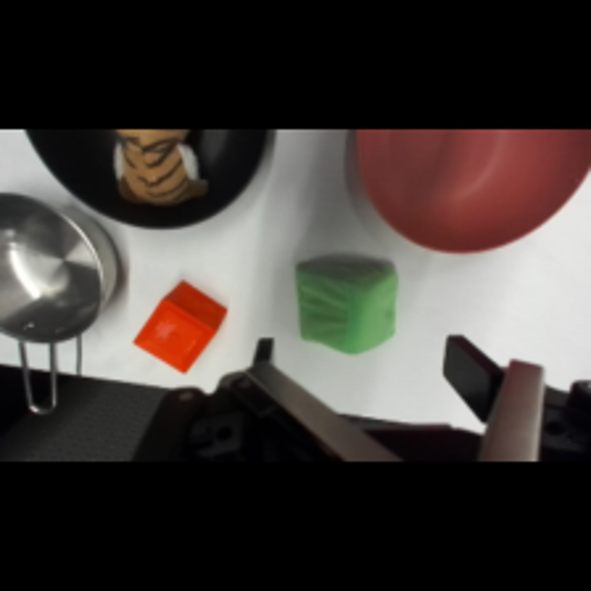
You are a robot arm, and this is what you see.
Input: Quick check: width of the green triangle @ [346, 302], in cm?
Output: Approximately 9.3 cm.
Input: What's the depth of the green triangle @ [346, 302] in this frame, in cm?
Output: That's 28.7 cm.
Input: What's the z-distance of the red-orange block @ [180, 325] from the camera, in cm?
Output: 28.9 cm, roughly.
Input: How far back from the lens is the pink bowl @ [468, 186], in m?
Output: Around 0.286 m.
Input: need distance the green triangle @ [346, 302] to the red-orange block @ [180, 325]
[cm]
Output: Somewhere around 15.2 cm.
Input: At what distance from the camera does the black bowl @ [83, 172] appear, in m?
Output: Somewhere near 0.249 m.
